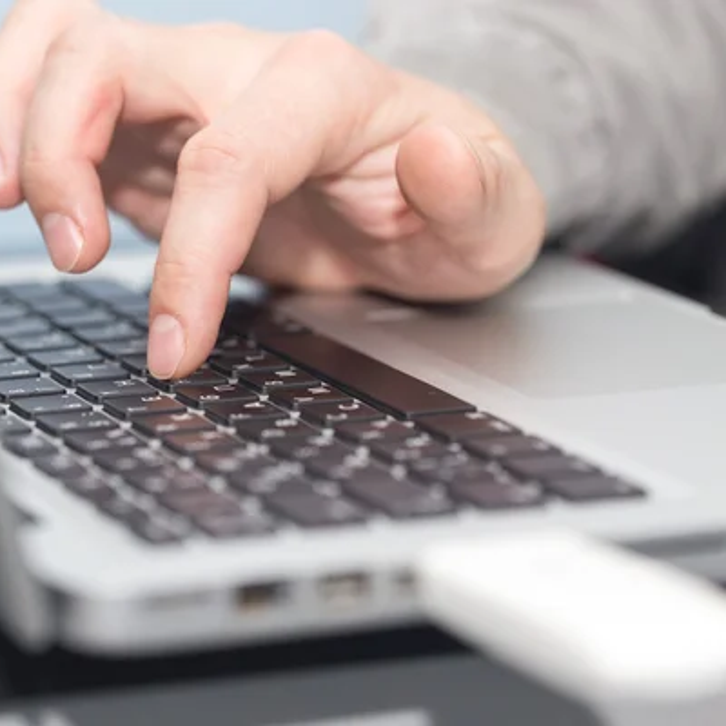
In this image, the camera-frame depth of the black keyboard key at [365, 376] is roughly 27.8 inches.
